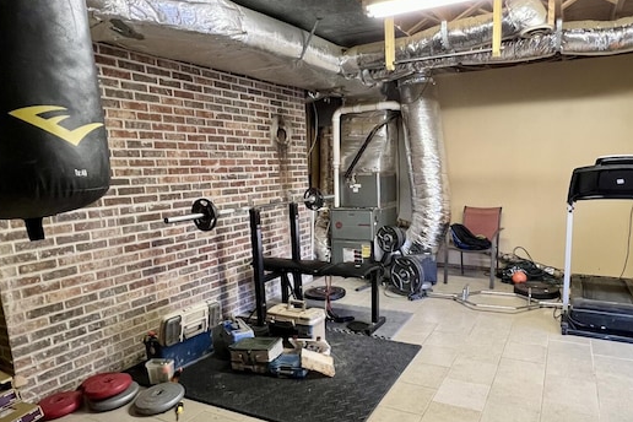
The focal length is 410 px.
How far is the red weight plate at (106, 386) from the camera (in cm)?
259.4
